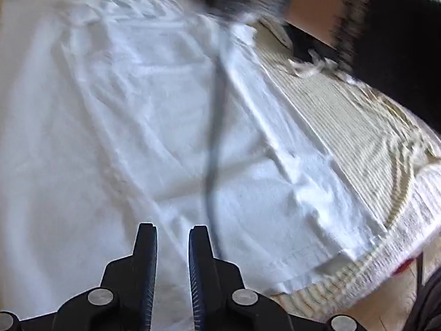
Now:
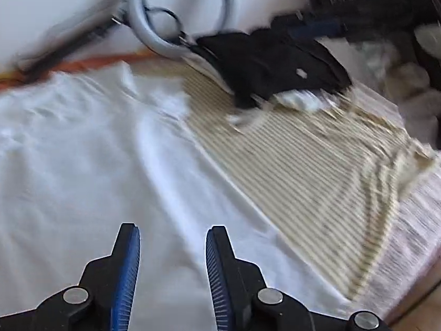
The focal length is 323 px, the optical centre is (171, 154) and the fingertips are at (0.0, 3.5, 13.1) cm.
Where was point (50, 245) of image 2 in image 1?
[137, 109]
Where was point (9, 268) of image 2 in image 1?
[92, 118]
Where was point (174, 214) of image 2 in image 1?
[254, 113]
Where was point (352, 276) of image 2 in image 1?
[385, 215]
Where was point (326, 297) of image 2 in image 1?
[371, 221]
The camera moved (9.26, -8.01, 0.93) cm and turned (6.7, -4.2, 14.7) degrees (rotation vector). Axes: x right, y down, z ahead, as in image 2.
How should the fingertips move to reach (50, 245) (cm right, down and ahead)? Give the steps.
Same point in image 1: (137, 109)
Lens distortion: too large to triangulate
Depth by eye ≈ 25.9 cm
Right of the camera ≈ -10.5 cm
Down from the camera ≈ 7.9 cm
Offset = (right, down, depth) - fingertips = (-10.5, 7.9, 25.9) - (0.0, 3.5, 13.1) = (-10.5, 4.4, 12.8) cm
Between the fingers? no
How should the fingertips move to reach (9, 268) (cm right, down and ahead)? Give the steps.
Same point in image 1: (92, 118)
Lens distortion: too large to triangulate
Depth by eye ≈ 23.4 cm
Right of the camera ≈ -13.6 cm
Down from the camera ≈ 9.5 cm
Offset = (right, down, depth) - fingertips = (-13.6, 9.5, 23.4) - (0.0, 3.5, 13.1) = (-13.6, 6.0, 10.3) cm
Between the fingers? no
